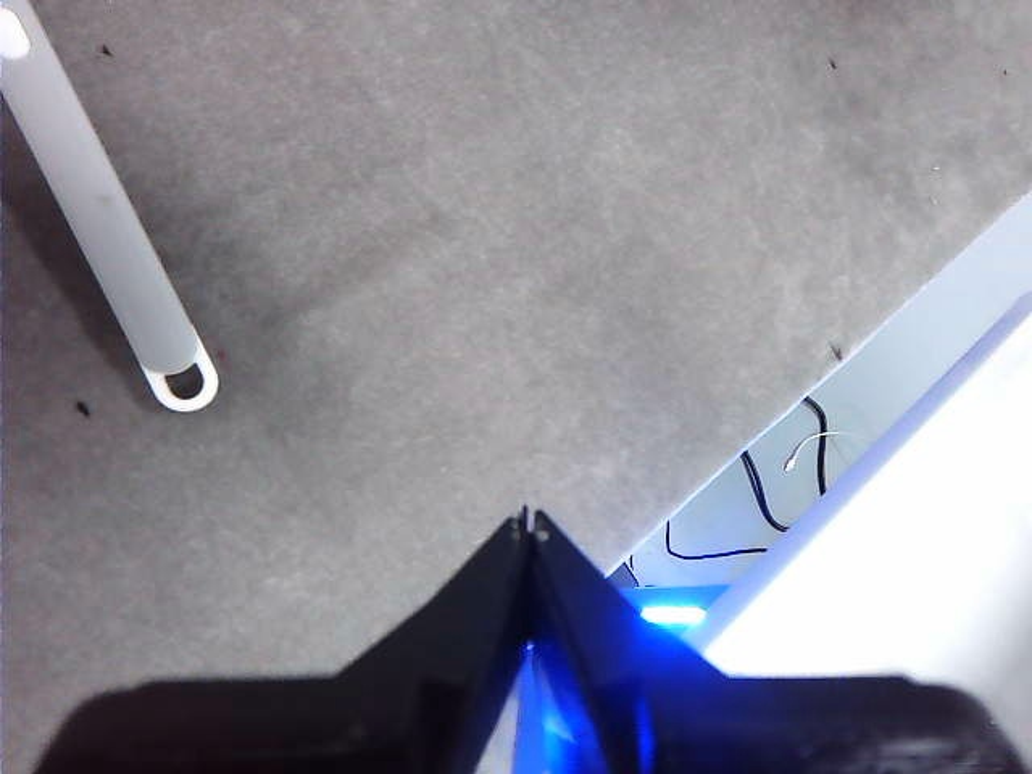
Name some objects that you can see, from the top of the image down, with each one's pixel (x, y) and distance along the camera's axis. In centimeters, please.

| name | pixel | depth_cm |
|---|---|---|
| white utensil handle | [74, 163] | 22.6 |
| white panel | [918, 561] | 36.4 |

